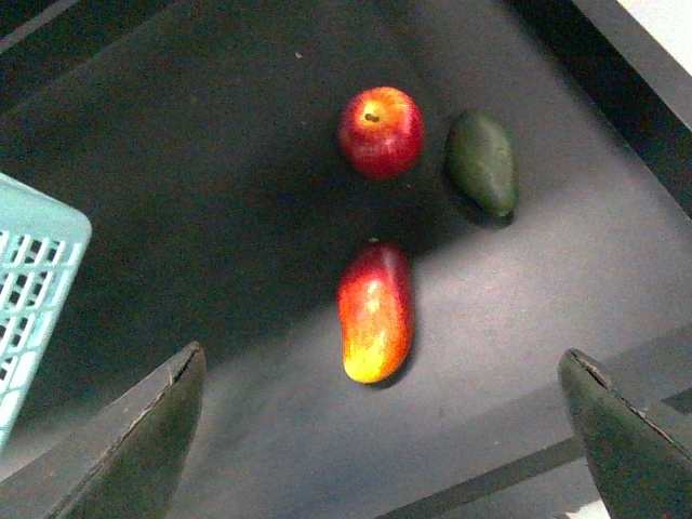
To be in line with the dark green avocado-like fruit, the fingertips should slide 10.5 centimetres right.
For alignment with the apple, the direction of travel is right.
The approach depth from the fingertips to the apple is about 30.5 centimetres.
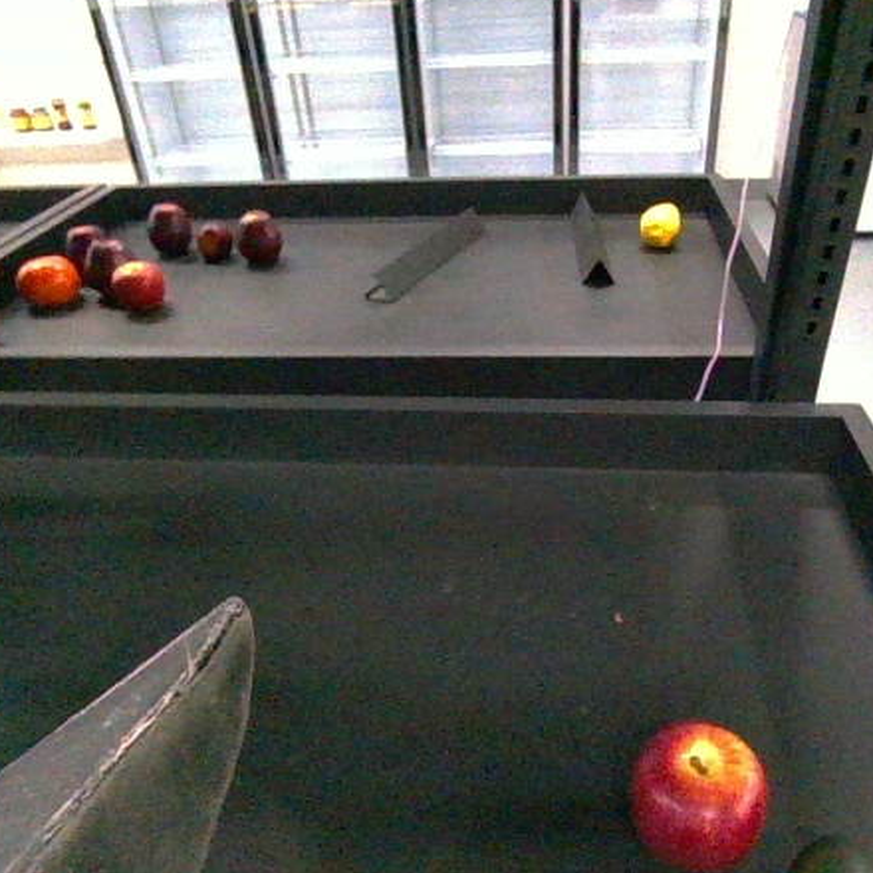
To be in line with the apple, the fingertips should slide 9.6 centimetres right.
The approach depth from the fingertips to the apple is about 21.2 centimetres.
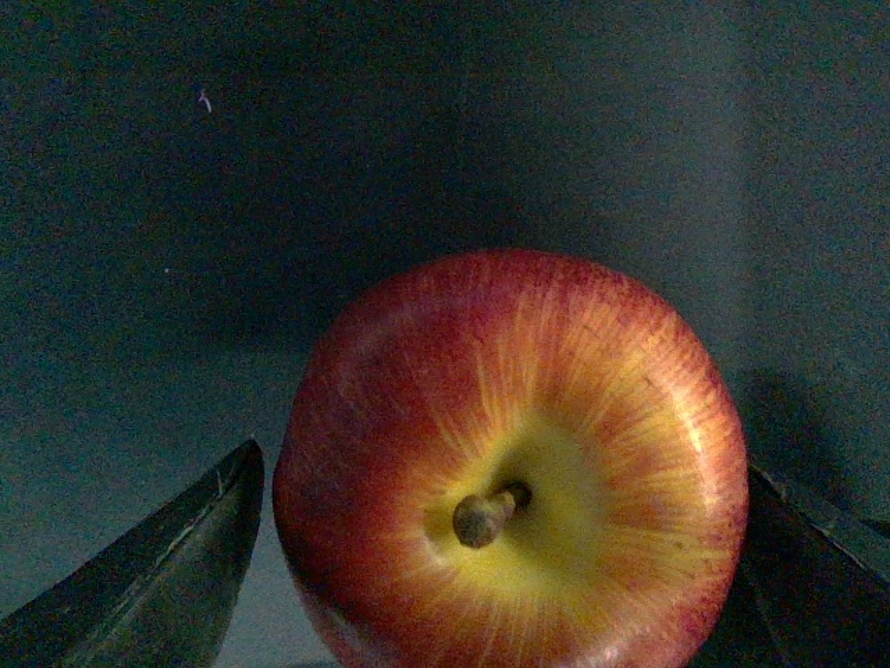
To be in line with the apple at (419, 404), the fingertips should slide 1.1 centimetres left.
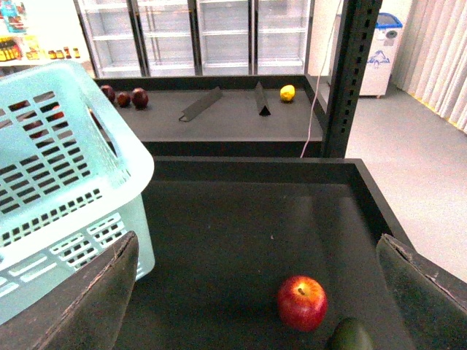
To be in line with the dark green fruit, the fingertips should slide 16.2 centimetres right.
